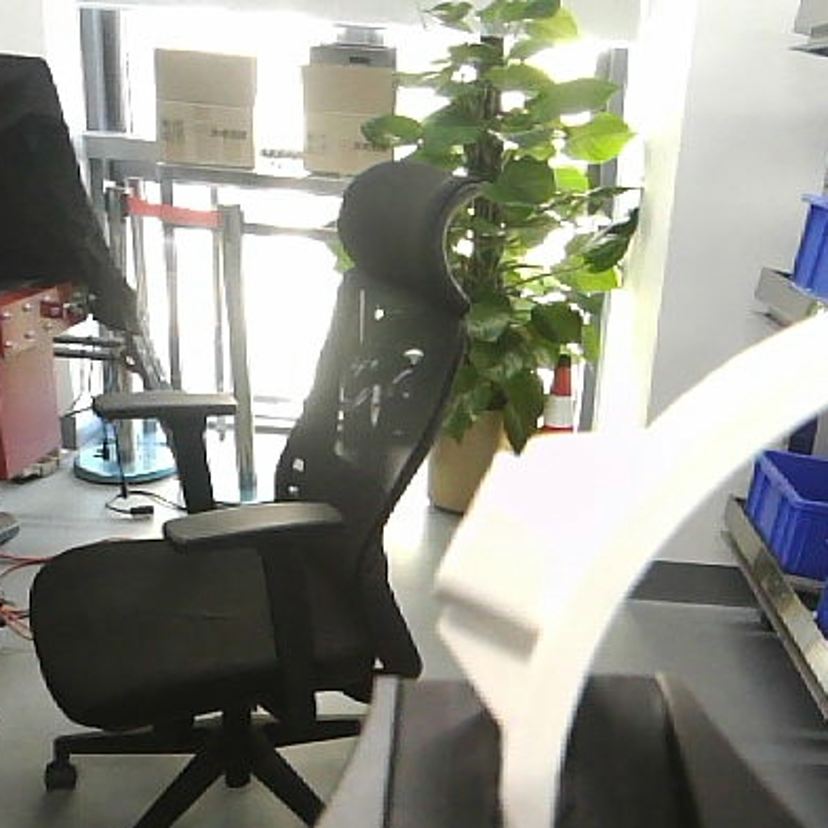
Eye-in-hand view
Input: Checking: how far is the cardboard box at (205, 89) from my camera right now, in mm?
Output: 2667 millimeters
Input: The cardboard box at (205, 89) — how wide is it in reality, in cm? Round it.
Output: 23 centimeters
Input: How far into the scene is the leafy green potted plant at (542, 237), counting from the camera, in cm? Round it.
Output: 279 centimeters
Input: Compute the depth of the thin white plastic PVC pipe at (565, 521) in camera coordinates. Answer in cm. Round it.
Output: 9 centimeters
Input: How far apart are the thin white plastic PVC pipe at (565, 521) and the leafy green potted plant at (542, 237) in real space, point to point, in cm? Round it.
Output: 277 centimeters
